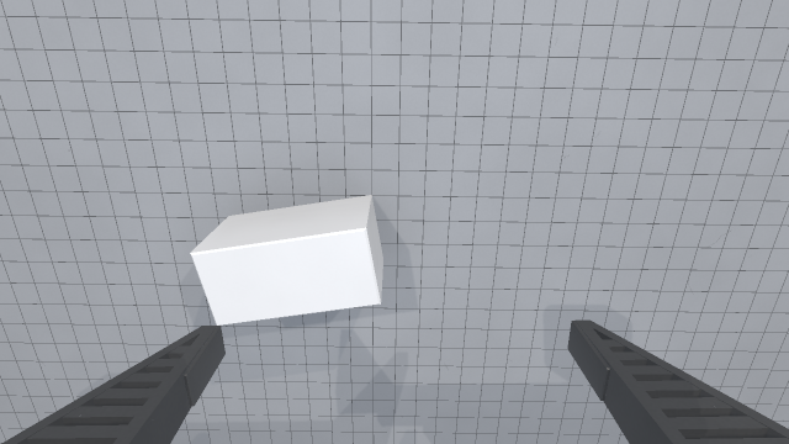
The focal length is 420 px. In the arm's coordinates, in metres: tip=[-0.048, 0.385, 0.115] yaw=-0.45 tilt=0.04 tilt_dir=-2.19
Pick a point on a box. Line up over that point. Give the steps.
Box: at (292, 262)
Spot straight below the gripper: (395, 238)
Offset right in the picture ~ -0.039 m
Offset up in the picture ~ 0.009 m, after correcting for the viewing angle (in raw pixels, the point is below the landing spot)
Picture right, in the arm's axes = (cos(yaw), sin(yaw)) = (cos(-0.45), sin(-0.45)) = (0.900, -0.435)
Picture up, in the arm's axes = (-sin(yaw), cos(yaw)) = (0.435, 0.900)
Move = offset right * picture right + offset up * picture up = -0.039 * (0.900, -0.435) + 0.009 * (0.435, 0.900) = (-0.031, 0.025) m
Goal = tip + move = (-0.048, 0.385) + (-0.031, 0.025) = (-0.079, 0.410) m
Distance to move = sqrt((-0.031)**2 + 0.025**2) = 0.040 m
Lined up already (within 0.02 m)? 0.040 >= 0.02, so no
